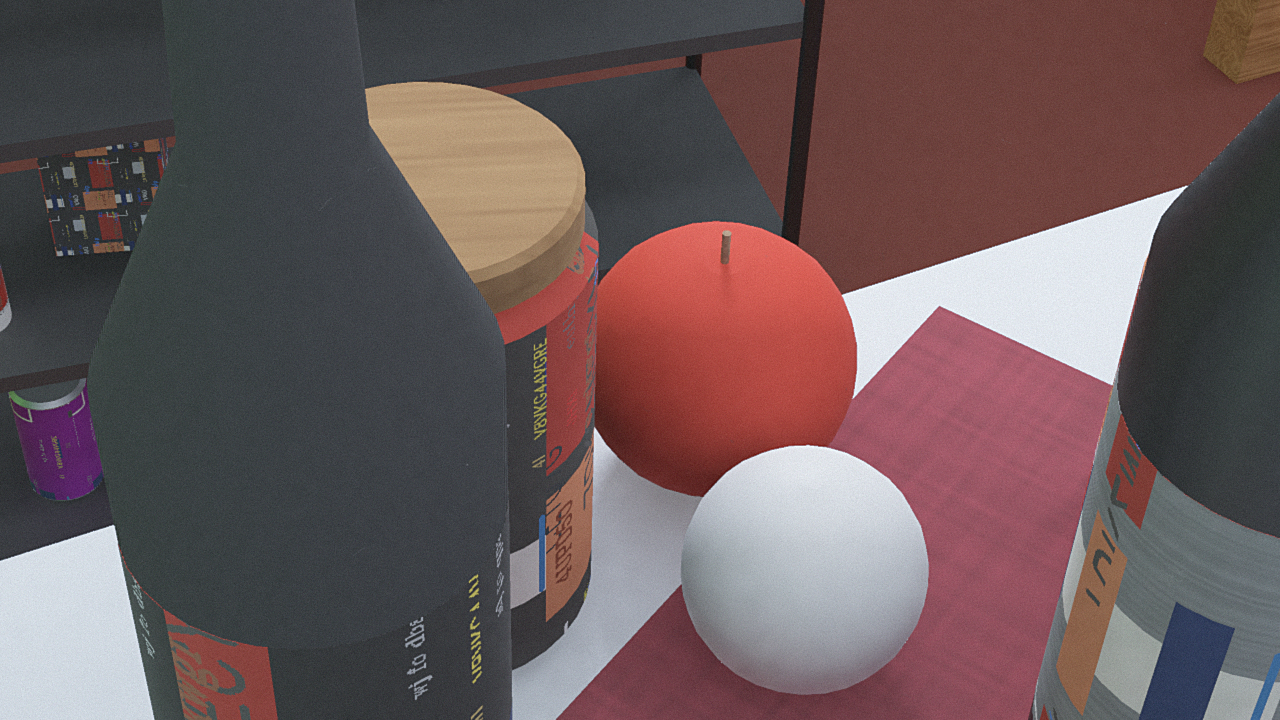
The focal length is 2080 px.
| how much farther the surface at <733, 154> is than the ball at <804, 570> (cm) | 137.3 |
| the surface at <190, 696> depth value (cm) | 39.9 |
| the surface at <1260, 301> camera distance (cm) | 38.4 |
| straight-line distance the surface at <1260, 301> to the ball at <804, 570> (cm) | 16.7 |
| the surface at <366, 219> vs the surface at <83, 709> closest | surface at <366, 219> |
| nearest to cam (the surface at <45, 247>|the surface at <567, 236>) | surface at <567, 236> |
